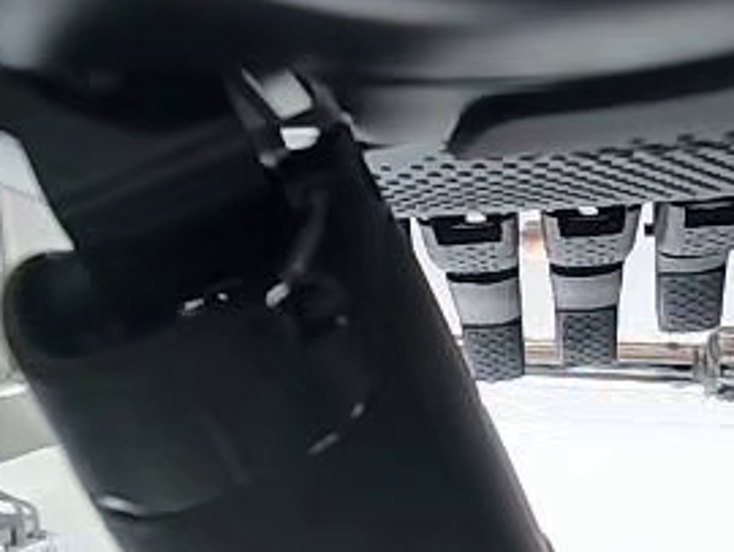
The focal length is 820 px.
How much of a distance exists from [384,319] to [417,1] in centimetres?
2.0

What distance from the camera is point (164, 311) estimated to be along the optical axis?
55 mm

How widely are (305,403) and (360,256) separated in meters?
0.011

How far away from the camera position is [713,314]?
0.162m

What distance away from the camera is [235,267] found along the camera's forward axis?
0.186ft

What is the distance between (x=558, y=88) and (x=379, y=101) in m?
0.012

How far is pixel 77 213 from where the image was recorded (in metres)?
0.056

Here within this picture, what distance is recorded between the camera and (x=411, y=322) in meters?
0.059

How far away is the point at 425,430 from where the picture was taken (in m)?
0.057

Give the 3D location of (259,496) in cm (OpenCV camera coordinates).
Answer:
(-0.8, 1.5, 5.6)

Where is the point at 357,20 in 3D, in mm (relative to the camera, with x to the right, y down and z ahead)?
(0, -15, 52)

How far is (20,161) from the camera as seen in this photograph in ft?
0.187

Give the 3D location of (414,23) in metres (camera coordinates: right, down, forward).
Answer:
(0.003, -0.015, 0.052)

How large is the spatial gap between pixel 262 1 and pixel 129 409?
0.026 metres

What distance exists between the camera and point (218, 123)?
5.4cm

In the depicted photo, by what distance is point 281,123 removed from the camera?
0.188ft
